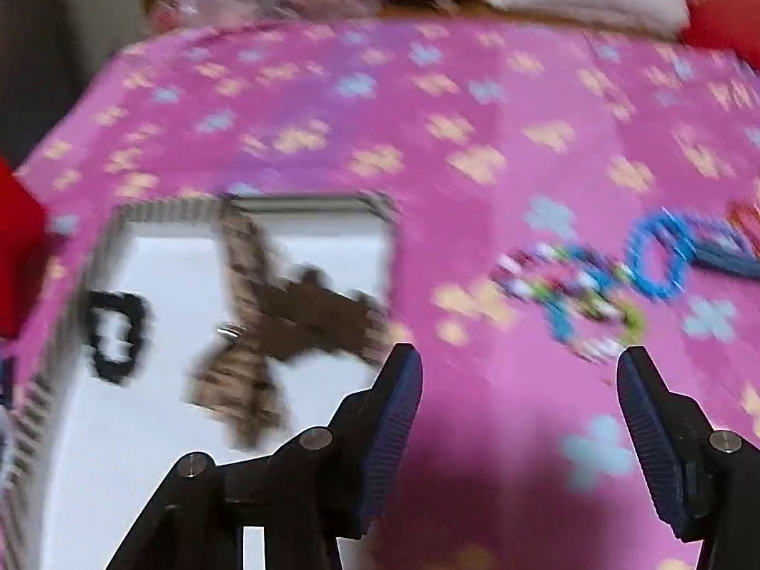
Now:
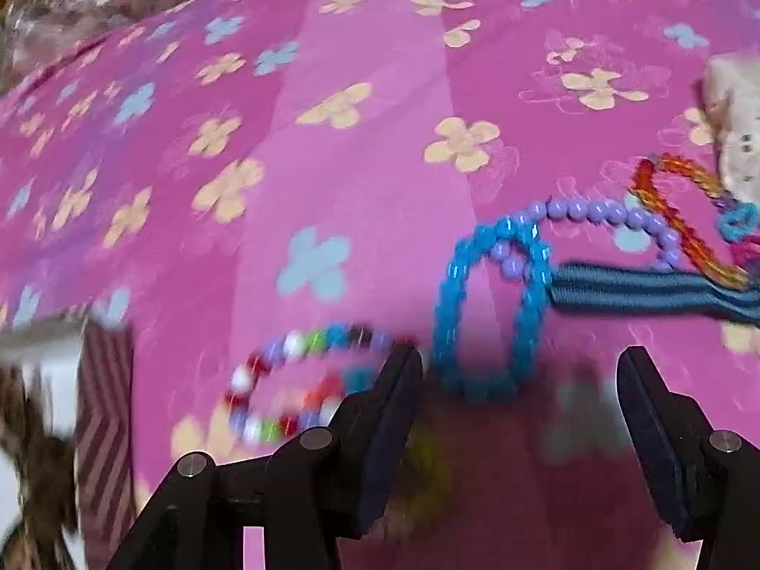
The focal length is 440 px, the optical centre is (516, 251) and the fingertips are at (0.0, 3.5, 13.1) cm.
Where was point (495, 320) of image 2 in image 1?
[660, 264]
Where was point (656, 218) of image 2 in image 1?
[741, 233]
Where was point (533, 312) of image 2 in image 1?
[684, 261]
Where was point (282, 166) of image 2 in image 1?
[517, 161]
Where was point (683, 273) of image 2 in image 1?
[756, 262]
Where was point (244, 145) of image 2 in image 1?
[483, 142]
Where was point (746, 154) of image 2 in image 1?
out of view
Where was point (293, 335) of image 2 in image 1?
[548, 245]
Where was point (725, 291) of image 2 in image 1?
out of view
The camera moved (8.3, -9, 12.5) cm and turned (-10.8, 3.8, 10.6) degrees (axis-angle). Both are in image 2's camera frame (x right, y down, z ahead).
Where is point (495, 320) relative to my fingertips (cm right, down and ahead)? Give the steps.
Match in image 1: (660, 264)
Lens distortion: small
Without the rotation = (660, 264) rotated by (10.8, -3.8, -10.6) degrees = (623, 157)
Parallax in y = 157 - 320 = -163 px
Pixels from centre = 157 - 251 = -94 px
Depth = (focal length * move down - pixels from centre * move ahead) / parallax = (440 * (-9) - (-94) * 12.5) / (-163) = (-3960 - (-1175)) / (-163) = -2785 / (-163) = 17.1 cm
Right of the camera = (x - centre x) * depth / focal length = (495 - 516) * 17.1 / 440 = -0.8 cm
Down from the camera = (y - centre y) * depth / focal length = (320 - 251) * 17.1 / 440 = 2.7 cm
From the fingertips = (right, down, depth) - fingertips = (-0.8, 2.7, 17.1) - (0.0, 3.5, 13.1) = (-0.8, -0.8, 4.0) cm
Would closing now pinch that exact spot? no
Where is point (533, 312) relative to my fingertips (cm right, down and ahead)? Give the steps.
Match in image 1: (684, 261)
Lens distortion: small
Without the rotation = (684, 261) rotated by (10.8, -3.8, -10.6) degrees = (646, 150)
Parallax in y = 150 - 312 = -162 px
Pixels from centre = 150 - 251 = -101 px
Depth = (focal length * move down - pixels from centre * move ahead) / parallax = (440 * (-9) - (-101) * 12.5) / (-162) = (-3960 - (-1262.5)) / (-162) = -2697.5 / (-162) = 16.7 cm
Right of the camera = (x - centre x) * depth / focal length = (533 - 516) * 16.7 / 440 = 0.6 cm
Down from the camera = (y - centre y) * depth / focal length = (312 - 251) * 16.7 / 440 = 2.3 cm
From the fingertips = (right, down, depth) - fingertips = (0.6, 2.3, 16.7) - (0.0, 3.5, 13.1) = (0.6, -1.2, 3.6) cm
Would closing now pinch that exact spot? no
